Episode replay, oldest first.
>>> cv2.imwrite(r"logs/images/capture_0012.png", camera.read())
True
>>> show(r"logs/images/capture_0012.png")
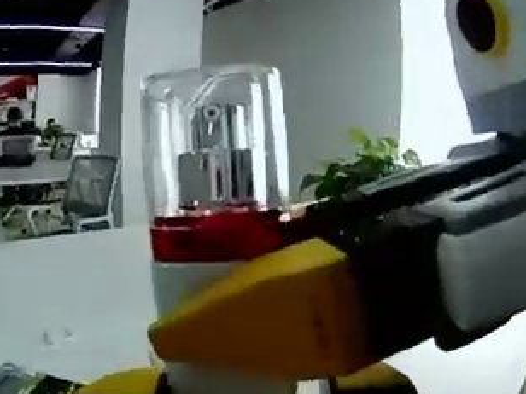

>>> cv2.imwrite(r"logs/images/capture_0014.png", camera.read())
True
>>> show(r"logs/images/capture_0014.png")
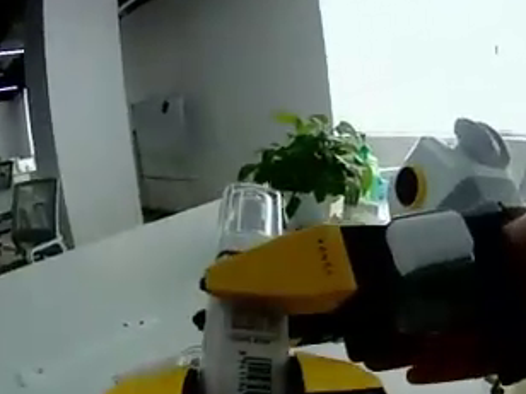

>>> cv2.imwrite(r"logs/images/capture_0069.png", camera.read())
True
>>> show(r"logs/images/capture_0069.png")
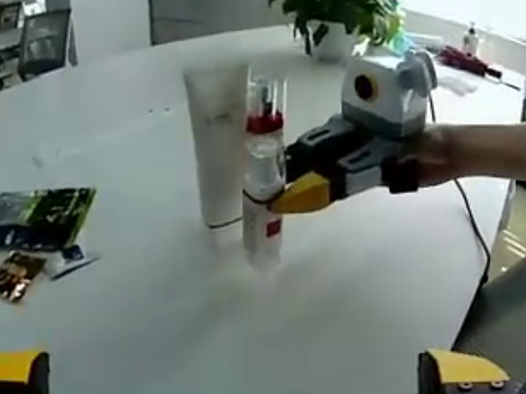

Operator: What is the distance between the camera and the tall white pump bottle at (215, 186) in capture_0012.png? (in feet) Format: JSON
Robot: {"answer_ft": 0.3}
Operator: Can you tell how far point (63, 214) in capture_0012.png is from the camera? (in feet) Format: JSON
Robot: {"answer_ft": 7.0}
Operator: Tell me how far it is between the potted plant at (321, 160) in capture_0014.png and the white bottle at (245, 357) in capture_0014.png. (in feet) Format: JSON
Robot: {"answer_ft": 3.1}
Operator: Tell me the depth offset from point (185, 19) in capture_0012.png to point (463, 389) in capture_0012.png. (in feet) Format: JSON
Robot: {"answer_ft": -8.1}
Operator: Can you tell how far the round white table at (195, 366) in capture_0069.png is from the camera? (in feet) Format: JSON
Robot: {"answer_ft": 0.8}
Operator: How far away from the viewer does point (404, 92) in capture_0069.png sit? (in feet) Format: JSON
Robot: {"answer_ft": 0.9}
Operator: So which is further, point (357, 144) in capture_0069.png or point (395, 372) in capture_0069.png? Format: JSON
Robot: {"answer": "point (357, 144) in capture_0069.png"}
